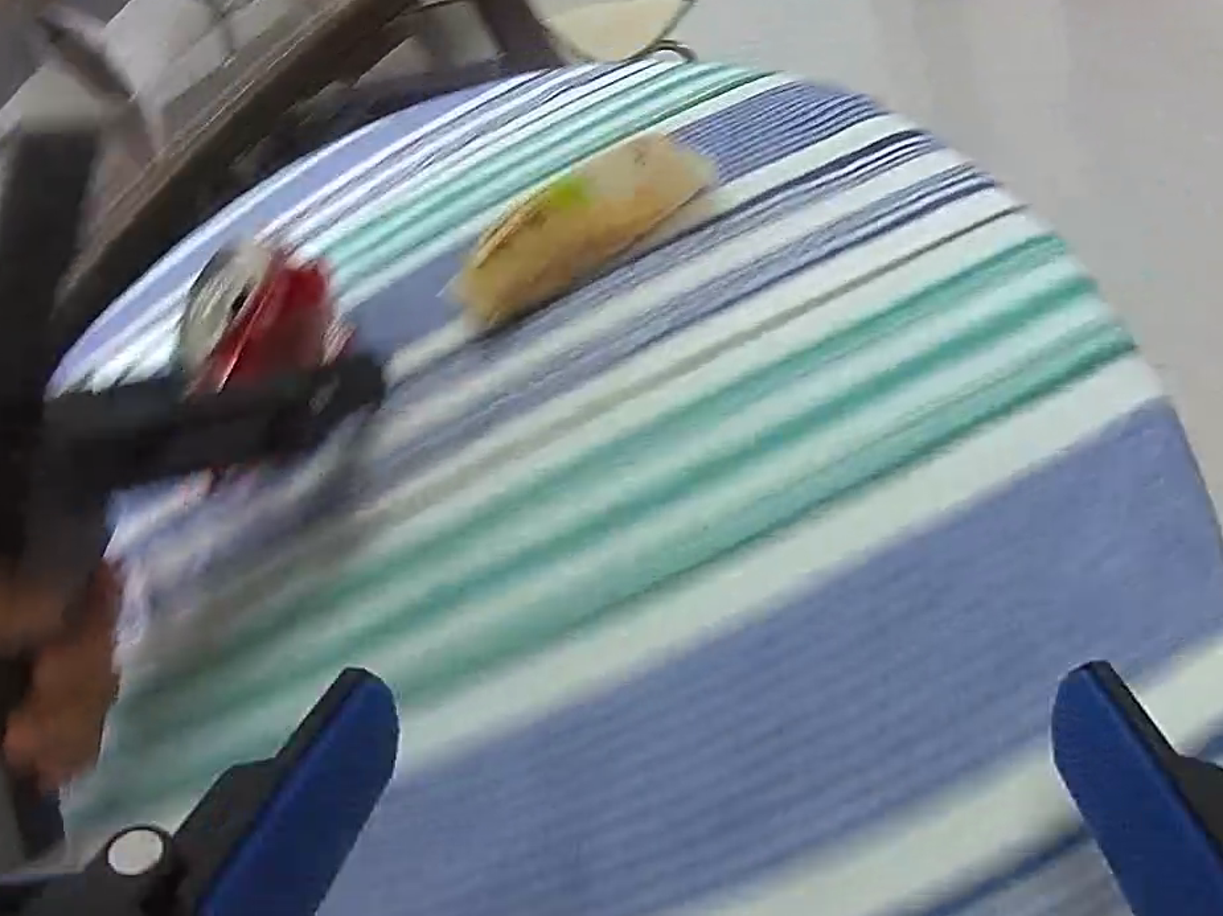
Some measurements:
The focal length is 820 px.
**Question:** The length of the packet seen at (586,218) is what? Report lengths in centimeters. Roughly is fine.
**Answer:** It's about 9cm long.

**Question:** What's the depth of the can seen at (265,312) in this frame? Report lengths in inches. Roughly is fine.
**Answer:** Looks like 9in.

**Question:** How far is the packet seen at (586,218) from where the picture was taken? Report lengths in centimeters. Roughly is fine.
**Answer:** Depth: 25cm.

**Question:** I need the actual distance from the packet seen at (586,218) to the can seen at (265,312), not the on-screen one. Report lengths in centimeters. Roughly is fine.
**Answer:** Close to 11cm.

